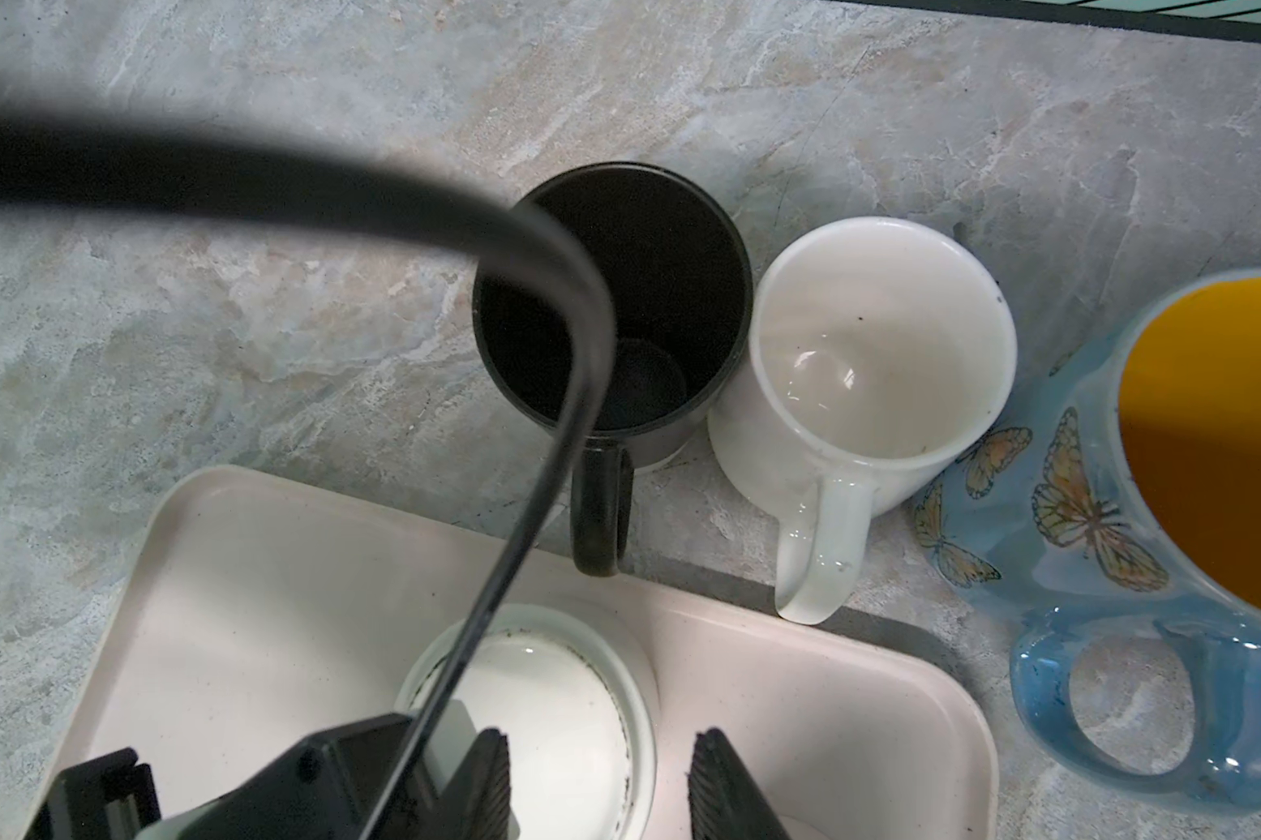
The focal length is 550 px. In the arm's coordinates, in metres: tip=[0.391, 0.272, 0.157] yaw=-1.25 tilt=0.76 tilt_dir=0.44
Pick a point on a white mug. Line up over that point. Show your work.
White mug: at (869, 385)
Where the gripper would land: (632, 675)
Error right in the image ≈ 0.113 m
Error up in the image ≈ 0.117 m
Image right, in the arm's axes = (cos(yaw), sin(yaw)) = (cos(-1.25), sin(-1.25)) = (0.315, -0.949)
Image up, in the arm's axes = (-sin(yaw), cos(yaw)) = (0.949, 0.315)
Move = error right × image right + error up × image up = 0.113 × (0.315, -0.949) + 0.117 × (0.949, 0.315) = (0.147, -0.070) m
New position = tip + move = (0.391, 0.272) + (0.147, -0.070) = (0.538, 0.202) m
Distance to move = √(0.147² + (-0.070)²) = 0.163 m
Lined up to begin with (within 0.02 m)? 0.163 ≥ 0.02, so no
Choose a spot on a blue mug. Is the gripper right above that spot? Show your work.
Blue mug: at (1037, 527)
Where the gripper would land: (632, 675)
Error right in the image ≈ 0.123 m
Error up in the image ≈ 0.044 m
Image right, in the arm's axes = (cos(yaw), sin(yaw)) = (cos(-1.25), sin(-1.25)) = (0.315, -0.949)
Image up, in the arm's axes = (-sin(yaw), cos(yaw)) = (0.949, 0.315)
Move = error right × image right + error up × image up = 0.123 × (0.315, -0.949) + 0.044 × (0.949, 0.315) = (0.081, -0.103) m
New position = tip + move = (0.391, 0.272) + (0.081, -0.103) = (0.472, 0.169) m
Distance to move = √(0.081² + (-0.103)²) = 0.131 m
Lined up (within 0.02 m)? 0.131 ≥ 0.02, so no
